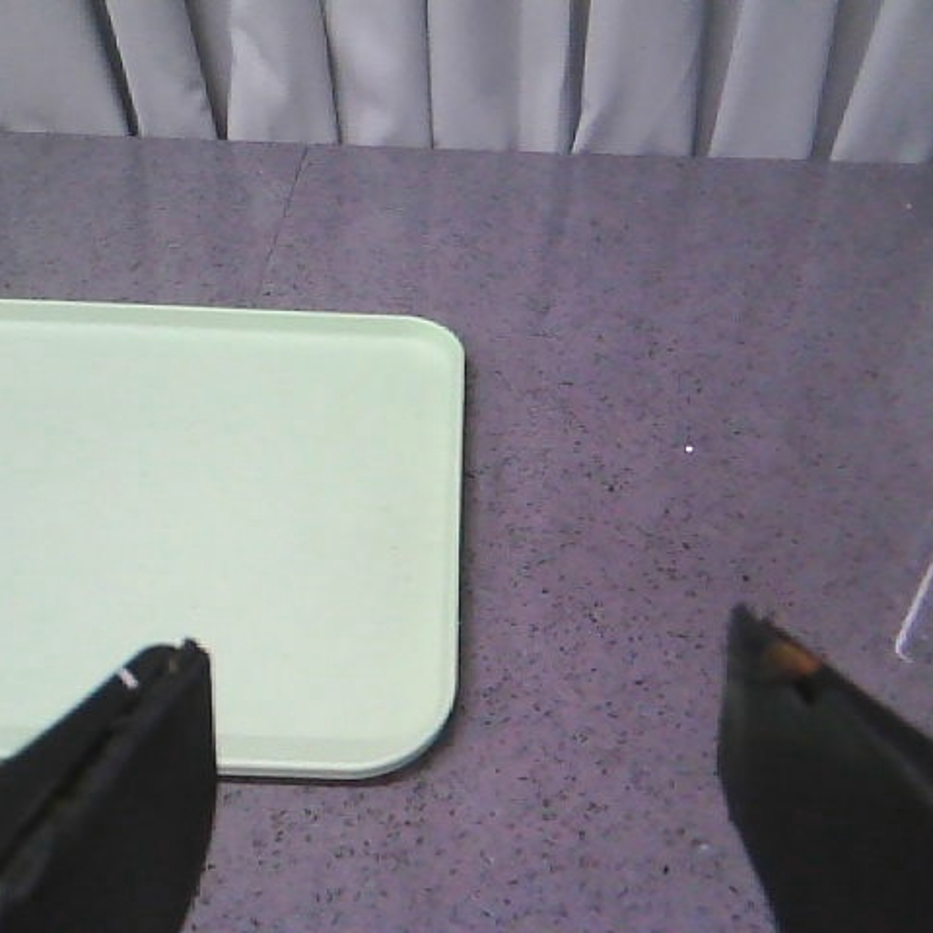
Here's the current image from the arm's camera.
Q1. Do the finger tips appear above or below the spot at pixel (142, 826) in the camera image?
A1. Above

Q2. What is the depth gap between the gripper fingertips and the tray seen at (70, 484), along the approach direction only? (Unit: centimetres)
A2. About 28.5 centimetres

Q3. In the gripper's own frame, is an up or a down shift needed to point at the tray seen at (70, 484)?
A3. Down

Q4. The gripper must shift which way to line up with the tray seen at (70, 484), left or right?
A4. Left

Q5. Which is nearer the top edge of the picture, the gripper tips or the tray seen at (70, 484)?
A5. The tray seen at (70, 484)

